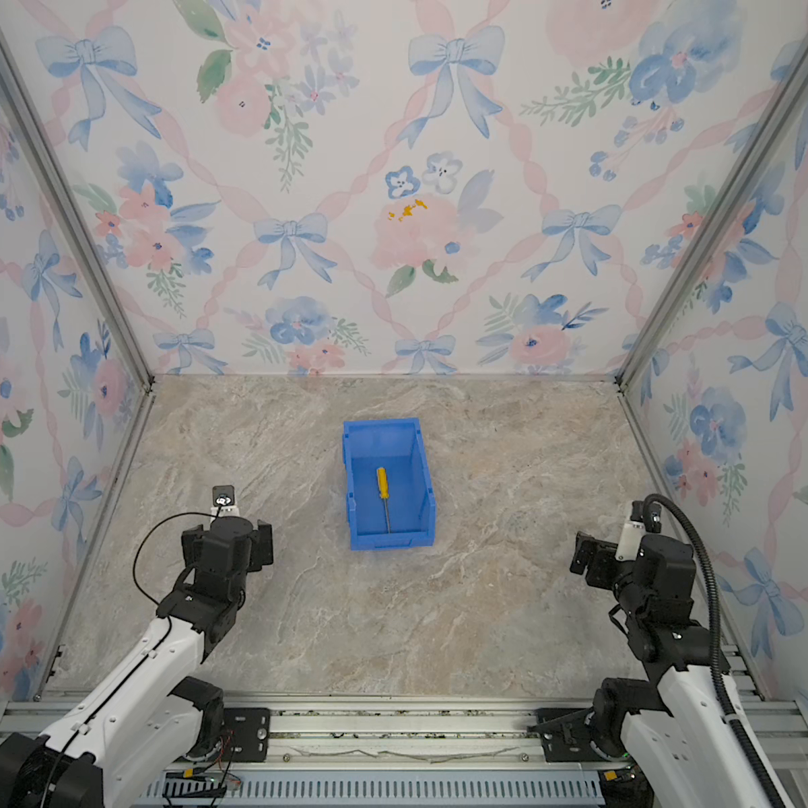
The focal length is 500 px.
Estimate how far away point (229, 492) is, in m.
0.757
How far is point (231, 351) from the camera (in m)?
1.207
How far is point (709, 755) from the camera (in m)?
0.495
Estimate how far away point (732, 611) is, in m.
0.918
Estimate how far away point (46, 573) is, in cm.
87.8
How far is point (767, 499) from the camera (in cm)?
83.3
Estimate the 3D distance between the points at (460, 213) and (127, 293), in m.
0.709
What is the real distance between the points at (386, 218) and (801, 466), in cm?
79.9
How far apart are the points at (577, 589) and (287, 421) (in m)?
0.676
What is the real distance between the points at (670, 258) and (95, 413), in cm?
122.0
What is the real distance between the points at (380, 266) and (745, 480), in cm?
77.9
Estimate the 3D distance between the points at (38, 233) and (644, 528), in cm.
107.4
